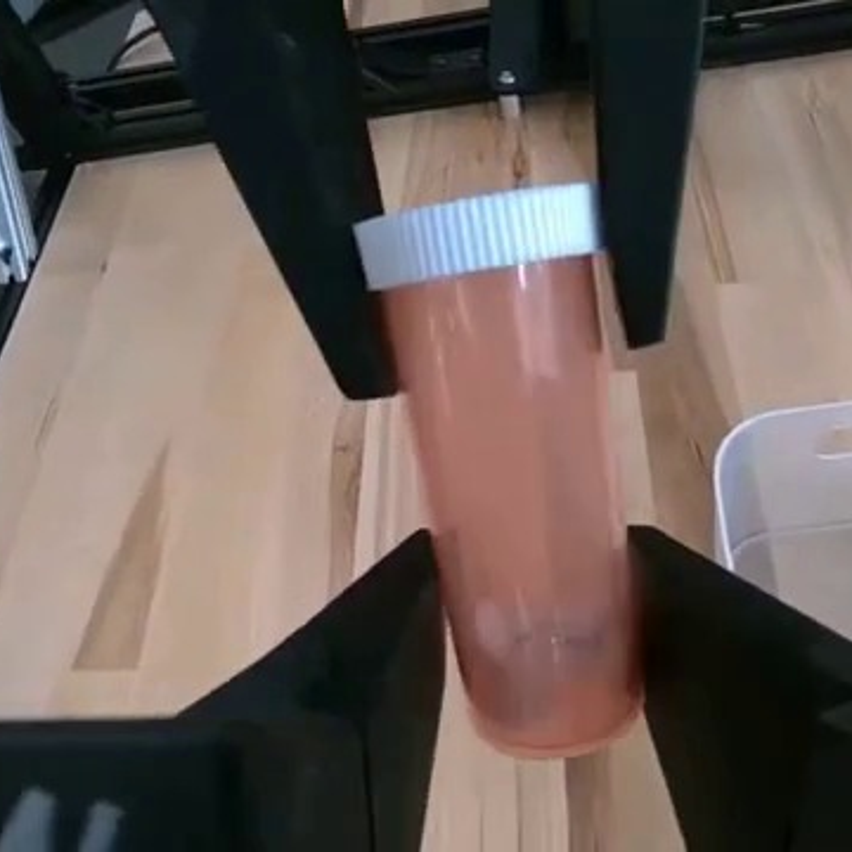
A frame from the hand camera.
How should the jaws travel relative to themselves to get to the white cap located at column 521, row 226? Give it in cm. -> left by 0.6, then up by 4.8, then back by 1.8
